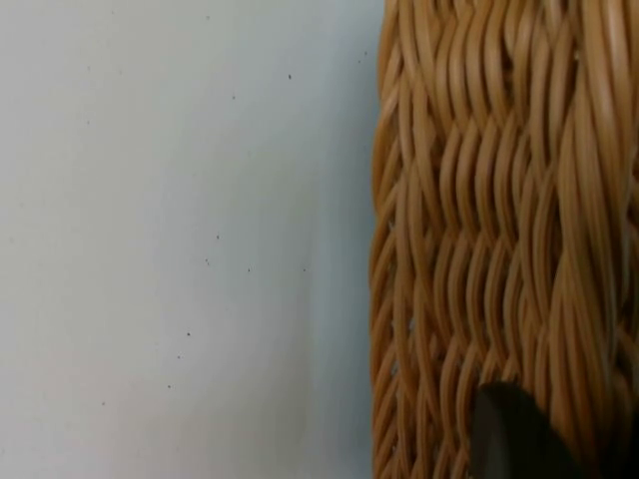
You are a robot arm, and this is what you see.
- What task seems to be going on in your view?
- Possibly reaching over or into a basket
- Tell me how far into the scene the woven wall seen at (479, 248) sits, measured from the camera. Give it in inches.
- approximately 5.2 inches
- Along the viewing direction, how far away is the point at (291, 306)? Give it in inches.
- approximately 9.5 inches
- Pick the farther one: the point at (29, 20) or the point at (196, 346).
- the point at (196, 346)
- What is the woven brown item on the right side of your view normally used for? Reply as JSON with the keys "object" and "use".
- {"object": "wicker basket", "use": "holding and carrying things"}
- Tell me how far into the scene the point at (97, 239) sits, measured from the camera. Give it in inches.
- approximately 7.2 inches
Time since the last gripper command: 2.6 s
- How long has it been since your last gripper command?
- It has been 2.6 seconds since my last gripper command.
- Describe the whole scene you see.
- A brown wicker surface with a braided edge fills the right side of the view, next to a plain, pale surface scattered with small dark specks. A dark, blurry shape pokes in at the bottom right.
